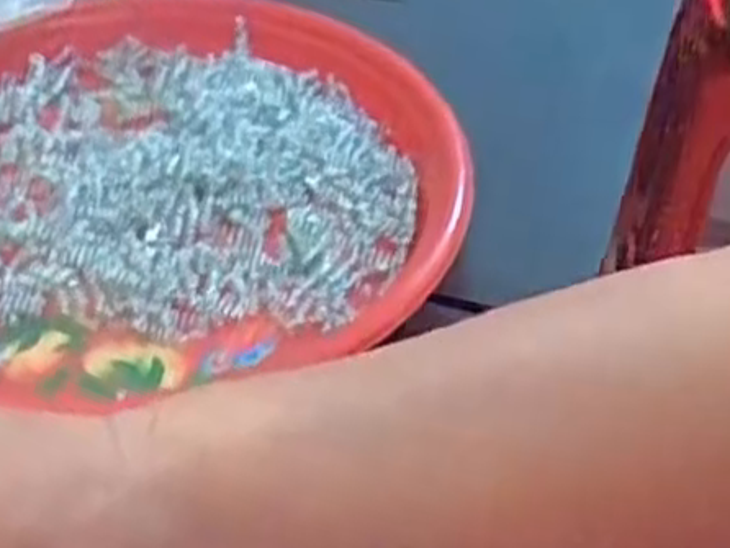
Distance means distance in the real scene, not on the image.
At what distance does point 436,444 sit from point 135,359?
136 mm

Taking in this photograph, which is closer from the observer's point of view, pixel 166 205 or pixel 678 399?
pixel 678 399

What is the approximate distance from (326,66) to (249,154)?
6.5 cm

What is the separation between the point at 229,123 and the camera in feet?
1.424

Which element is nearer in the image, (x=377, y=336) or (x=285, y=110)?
(x=377, y=336)

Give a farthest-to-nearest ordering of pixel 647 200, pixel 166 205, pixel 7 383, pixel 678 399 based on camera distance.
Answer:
pixel 647 200, pixel 166 205, pixel 7 383, pixel 678 399

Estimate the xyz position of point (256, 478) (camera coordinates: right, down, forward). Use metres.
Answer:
(-0.024, 0.045, 0.255)

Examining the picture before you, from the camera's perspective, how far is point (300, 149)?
0.434 metres

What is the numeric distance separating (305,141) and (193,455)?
0.209 meters

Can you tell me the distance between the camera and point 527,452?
0.273 meters

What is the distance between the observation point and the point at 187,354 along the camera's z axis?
37.2 cm

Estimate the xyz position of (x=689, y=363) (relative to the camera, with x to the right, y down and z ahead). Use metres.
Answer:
(0.086, 0.024, 0.299)

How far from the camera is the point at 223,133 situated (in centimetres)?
42.9

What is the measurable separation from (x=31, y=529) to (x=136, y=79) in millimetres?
281

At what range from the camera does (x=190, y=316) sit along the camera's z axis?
14.94 inches

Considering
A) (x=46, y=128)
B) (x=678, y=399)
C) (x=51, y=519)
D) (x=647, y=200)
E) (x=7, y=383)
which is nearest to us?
(x=51, y=519)

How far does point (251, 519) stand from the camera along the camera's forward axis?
0.833 ft

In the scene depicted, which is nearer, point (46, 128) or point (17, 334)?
point (17, 334)

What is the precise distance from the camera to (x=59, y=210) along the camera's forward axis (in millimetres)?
404

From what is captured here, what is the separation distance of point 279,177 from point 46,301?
9.7 centimetres

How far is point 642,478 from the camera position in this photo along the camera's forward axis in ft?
0.941

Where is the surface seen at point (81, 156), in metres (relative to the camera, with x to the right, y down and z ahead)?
(-0.108, -0.045, 0.435)

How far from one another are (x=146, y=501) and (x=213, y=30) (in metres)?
0.298
